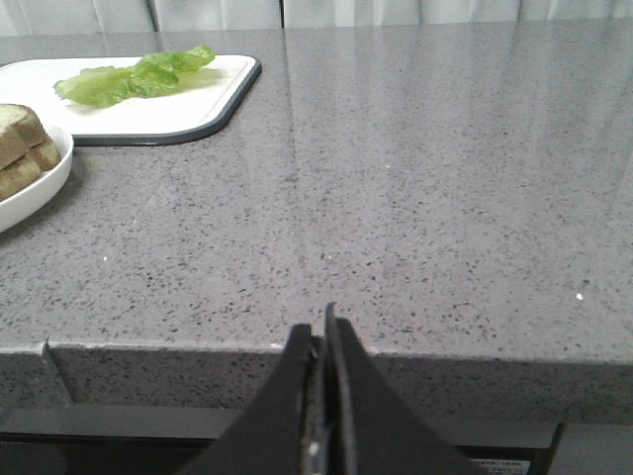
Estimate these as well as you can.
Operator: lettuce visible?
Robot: Yes.
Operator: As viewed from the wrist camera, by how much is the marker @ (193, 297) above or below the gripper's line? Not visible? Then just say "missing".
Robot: missing
